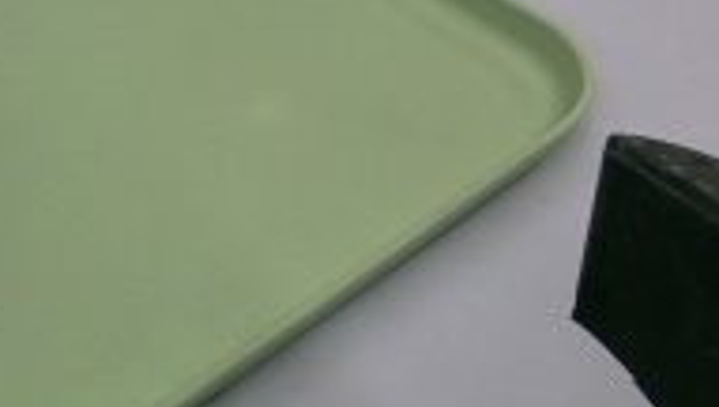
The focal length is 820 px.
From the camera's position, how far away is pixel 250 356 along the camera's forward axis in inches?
7.21

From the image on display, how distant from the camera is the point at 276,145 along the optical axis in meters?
0.234

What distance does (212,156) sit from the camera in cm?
23.0

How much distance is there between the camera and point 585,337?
20.1 cm

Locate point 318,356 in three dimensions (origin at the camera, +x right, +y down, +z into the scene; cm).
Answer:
(-1.0, 3.6, 19.4)

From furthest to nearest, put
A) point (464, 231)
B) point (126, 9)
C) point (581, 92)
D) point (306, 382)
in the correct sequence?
point (126, 9), point (581, 92), point (464, 231), point (306, 382)

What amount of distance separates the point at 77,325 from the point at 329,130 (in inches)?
3.60

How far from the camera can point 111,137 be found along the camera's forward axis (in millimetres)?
233

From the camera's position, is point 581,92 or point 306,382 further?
point 581,92

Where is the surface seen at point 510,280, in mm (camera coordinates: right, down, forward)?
(36, 19, 211)

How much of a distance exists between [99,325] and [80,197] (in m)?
0.043

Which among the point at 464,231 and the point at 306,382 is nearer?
the point at 306,382

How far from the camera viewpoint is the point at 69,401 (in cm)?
18.0

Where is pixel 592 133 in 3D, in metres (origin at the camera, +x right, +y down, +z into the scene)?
(0.065, -0.020, 0.247)

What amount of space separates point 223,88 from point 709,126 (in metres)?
0.140

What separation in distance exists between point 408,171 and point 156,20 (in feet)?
0.343

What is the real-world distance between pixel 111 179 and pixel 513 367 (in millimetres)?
117

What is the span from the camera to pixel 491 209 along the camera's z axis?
0.227 m

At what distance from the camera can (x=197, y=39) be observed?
263mm

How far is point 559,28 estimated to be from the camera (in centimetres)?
25.8

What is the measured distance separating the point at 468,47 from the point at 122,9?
11.6 centimetres

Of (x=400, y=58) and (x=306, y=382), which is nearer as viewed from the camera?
(x=306, y=382)

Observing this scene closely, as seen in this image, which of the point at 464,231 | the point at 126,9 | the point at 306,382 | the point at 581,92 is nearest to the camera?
the point at 306,382
